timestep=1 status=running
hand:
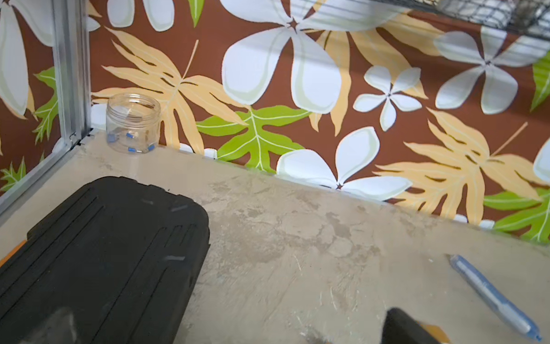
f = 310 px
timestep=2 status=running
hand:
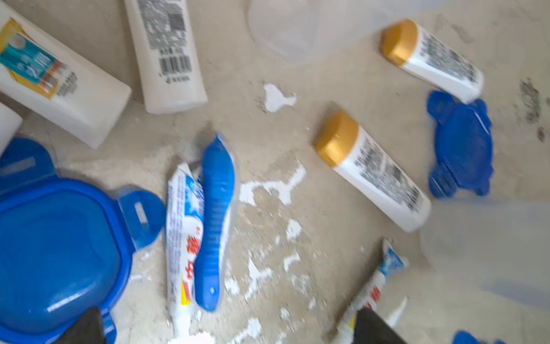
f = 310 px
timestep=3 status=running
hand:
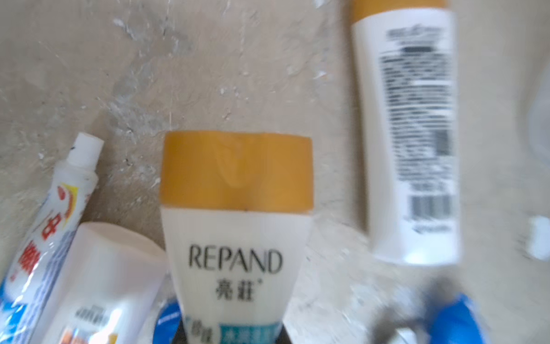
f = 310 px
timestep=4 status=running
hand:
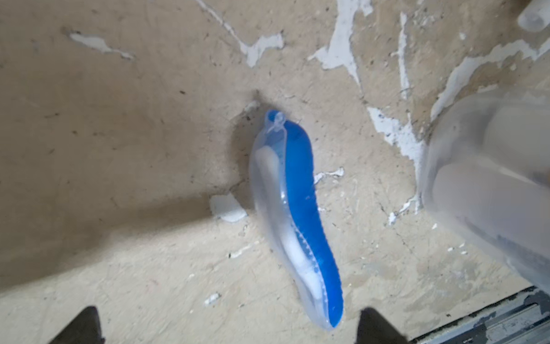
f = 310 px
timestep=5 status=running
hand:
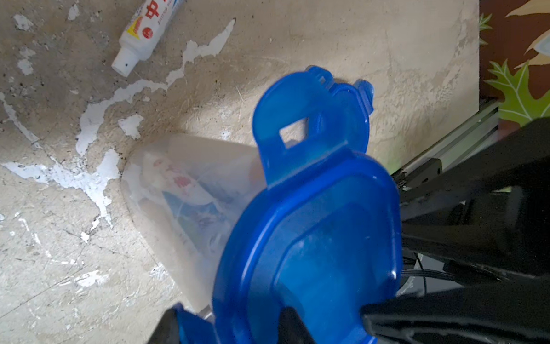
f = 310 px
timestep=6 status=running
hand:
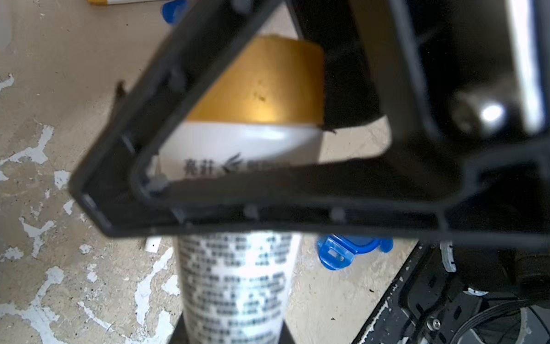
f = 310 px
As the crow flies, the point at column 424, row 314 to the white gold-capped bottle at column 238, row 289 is 362 millimetres.
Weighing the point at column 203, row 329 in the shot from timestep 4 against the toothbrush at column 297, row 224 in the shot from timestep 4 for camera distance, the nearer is the toothbrush at column 297, row 224 in the shot from timestep 4.
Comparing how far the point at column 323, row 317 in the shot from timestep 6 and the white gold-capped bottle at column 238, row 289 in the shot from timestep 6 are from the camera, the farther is the point at column 323, row 317 in the shot from timestep 6.
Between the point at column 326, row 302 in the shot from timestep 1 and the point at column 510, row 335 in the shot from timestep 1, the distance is 218 millimetres.
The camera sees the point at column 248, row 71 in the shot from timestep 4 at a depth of 108 millimetres.
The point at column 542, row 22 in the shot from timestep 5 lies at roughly 491 millimetres from the camera.
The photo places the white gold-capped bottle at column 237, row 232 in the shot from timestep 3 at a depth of 69 millimetres.
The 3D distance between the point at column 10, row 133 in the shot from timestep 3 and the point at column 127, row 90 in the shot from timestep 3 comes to 55 millimetres.
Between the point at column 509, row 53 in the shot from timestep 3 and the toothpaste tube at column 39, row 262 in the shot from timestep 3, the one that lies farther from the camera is the point at column 509, row 53 in the shot from timestep 3.
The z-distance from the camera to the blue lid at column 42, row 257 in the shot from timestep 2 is 158 millimetres.
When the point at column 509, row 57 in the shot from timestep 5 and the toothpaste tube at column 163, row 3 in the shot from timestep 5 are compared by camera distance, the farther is the point at column 509, row 57 in the shot from timestep 5.
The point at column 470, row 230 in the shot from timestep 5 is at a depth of 158 millimetres.
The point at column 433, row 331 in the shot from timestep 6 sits 363 millimetres from the camera.
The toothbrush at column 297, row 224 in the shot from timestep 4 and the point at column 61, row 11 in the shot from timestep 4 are 101 millimetres apart.
